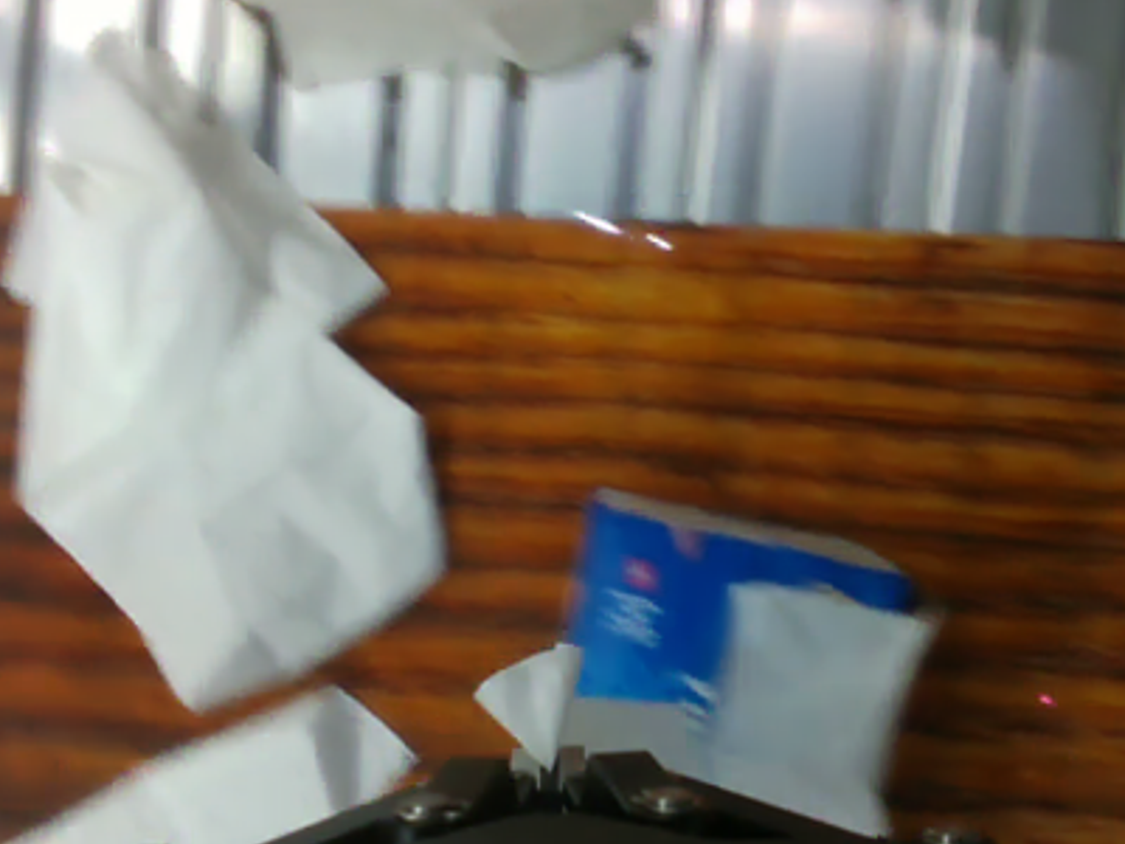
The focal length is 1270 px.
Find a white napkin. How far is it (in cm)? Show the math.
Pixel: (220, 457)
Opposite edges: (35, 188), (385, 618)
Apparent size = sqrt((385 - 35)**2 + (618 - 188)**2) = 554 px
Actual size ~ 17.6 cm
Distance from the camera = focal length * actual size / apparent size = 1270 * 17.6 / 554 = 40.3 cm
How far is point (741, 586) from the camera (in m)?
0.37
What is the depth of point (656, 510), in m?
0.39
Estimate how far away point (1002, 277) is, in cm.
41.3
